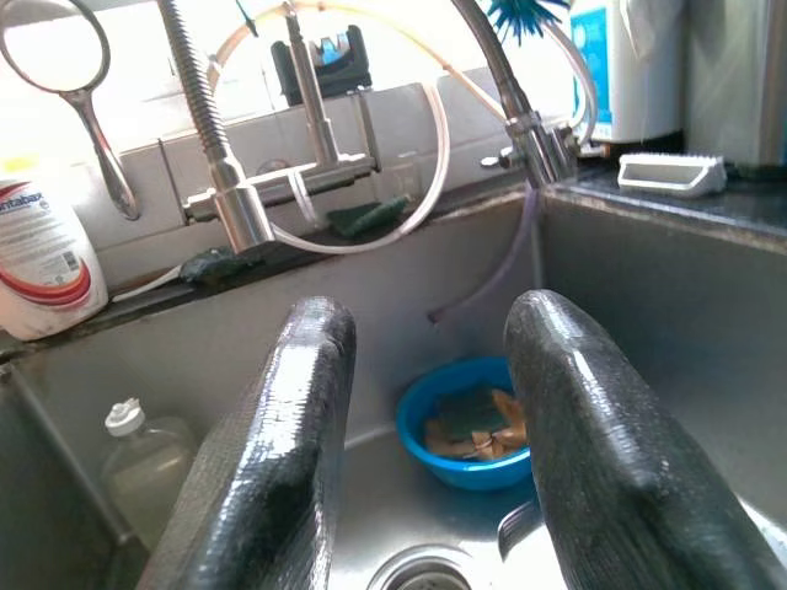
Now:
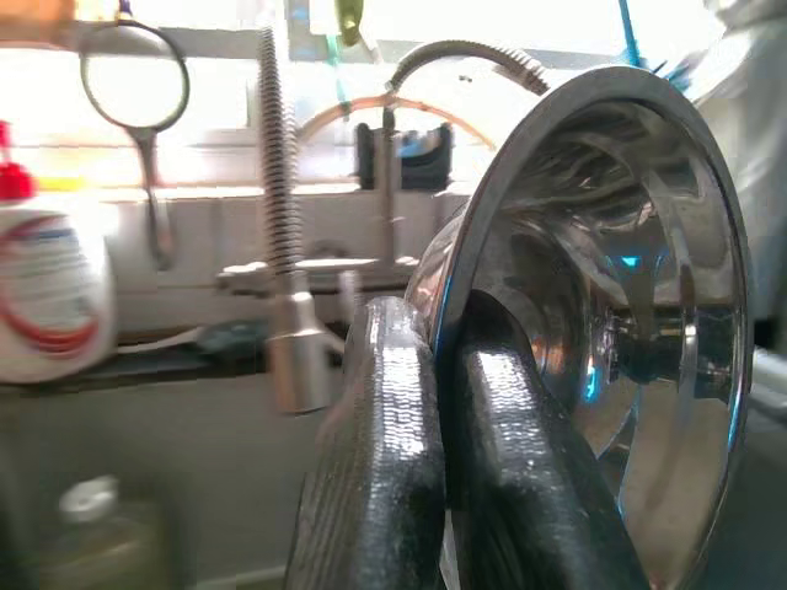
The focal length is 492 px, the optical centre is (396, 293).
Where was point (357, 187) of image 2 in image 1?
[288, 105]
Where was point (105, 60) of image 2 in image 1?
[19, 29]
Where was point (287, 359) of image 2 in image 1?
[230, 215]
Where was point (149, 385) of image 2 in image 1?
[147, 317]
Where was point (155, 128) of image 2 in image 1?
[87, 88]
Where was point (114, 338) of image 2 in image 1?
[107, 290]
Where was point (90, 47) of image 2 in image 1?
[5, 19]
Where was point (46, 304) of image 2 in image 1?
[37, 263]
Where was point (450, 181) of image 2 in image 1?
[370, 76]
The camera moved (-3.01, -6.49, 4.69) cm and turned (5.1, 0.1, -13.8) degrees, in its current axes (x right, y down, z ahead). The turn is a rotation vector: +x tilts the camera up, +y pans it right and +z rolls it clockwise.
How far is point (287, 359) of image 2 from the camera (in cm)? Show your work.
Same point in image 1: (230, 215)
Lens distortion: small
Corrected for the turn = (230, 215) rotated by (-5.1, -0.1, 13.8) degrees = (249, 222)
Disparity in y = 222 - 359 = -137 px
Pixels from centre = 222 - 293 = -71 px
Depth = (focal length * move down - pixels from centre * move ahead) / disparity = (492 * (-6.49) - (-71) * 4.69) / (-137) = (-3193.08 - (-332.99)) / (-137) = -2860.09 / (-137) = 20.9 cm
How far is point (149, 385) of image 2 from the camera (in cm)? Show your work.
Same point in image 1: (147, 317)
Lens distortion: small
Corrected for the turn = (147, 317) rotated by (-5.1, -0.1, 13.8) degrees = (141, 300)
Disparity in y = 300 - 385 = -85 px
Pixels from centre = 300 - 293 = 7 px
Depth = (focal length * move down - pixels from centre * move ahead) / disparity = (492 * (-6.49) - 7 * 4.69) / (-85) = (-3193.08 - 32.83) / (-85) = -3225.91 / (-85) = 38.0 cm
